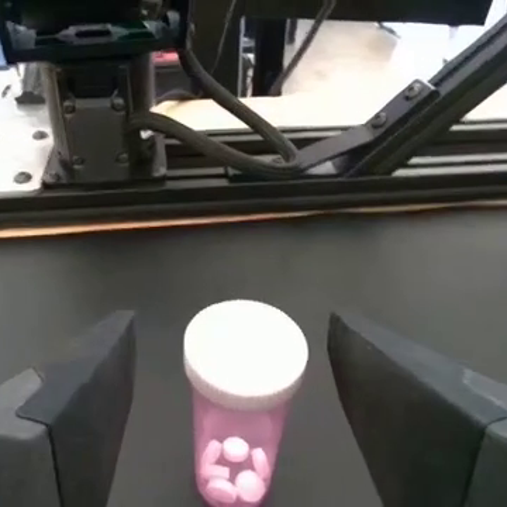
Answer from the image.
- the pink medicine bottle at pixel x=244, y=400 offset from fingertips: 0 cm right / 0 cm down / 2 cm back
